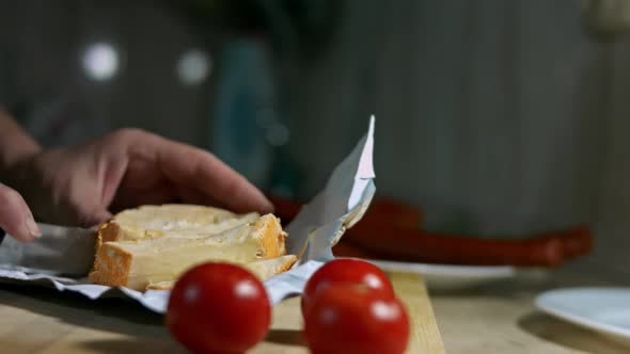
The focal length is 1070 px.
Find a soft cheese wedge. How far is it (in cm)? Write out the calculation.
Pixel: (184, 253)
Edge pixels: (90, 274), (284, 236)
Apparent size = sqrt((284 - 90)^2 + (274 - 236)^2) = 198 px
Physical size ≈ 8.2 cm
Depth = focal length * physical size / apparent size = 1070 * 8.2 / 198 = 44.3 cm
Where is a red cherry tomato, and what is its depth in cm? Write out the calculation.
Pixel: (346, 276)
Edge pixels: (306, 283), (384, 273)
Apparent size = sqrt((384 - 306)^2 + (283 - 273)^2) = 79 px
Physical size ≈ 3.0 cm
Depth = focal length * physical size / apparent size = 1070 * 3.0 / 79 = 40.6 cm
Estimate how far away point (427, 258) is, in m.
0.59
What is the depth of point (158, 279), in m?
0.44
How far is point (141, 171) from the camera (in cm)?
54.3
